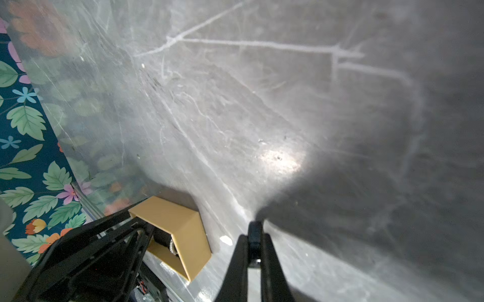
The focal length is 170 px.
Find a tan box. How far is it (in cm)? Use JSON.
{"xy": [174, 218], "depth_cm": 14.5}
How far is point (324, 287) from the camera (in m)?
0.099
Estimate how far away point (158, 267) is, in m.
0.281
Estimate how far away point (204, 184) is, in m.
0.128
